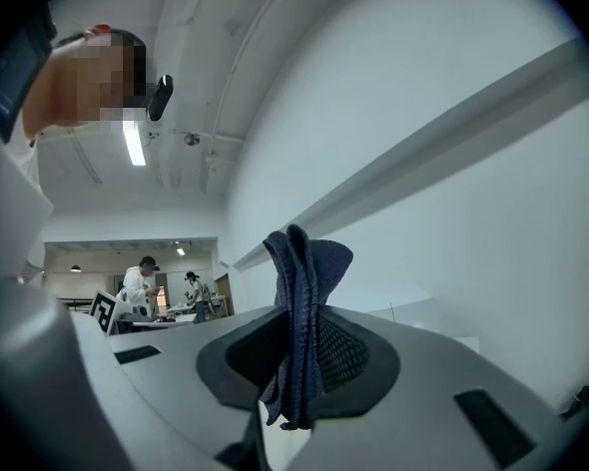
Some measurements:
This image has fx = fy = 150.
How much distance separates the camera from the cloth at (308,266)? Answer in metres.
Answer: 0.10 m
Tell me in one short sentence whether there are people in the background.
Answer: Yes, there are people in the background.
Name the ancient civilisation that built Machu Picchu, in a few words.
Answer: The Inca
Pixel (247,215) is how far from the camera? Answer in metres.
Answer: 1.87 m
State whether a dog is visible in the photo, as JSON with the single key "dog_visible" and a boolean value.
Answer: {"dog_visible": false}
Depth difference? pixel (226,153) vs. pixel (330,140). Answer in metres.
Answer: 1.45 m
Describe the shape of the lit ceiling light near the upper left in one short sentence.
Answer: It is a long, narrow rectangle.
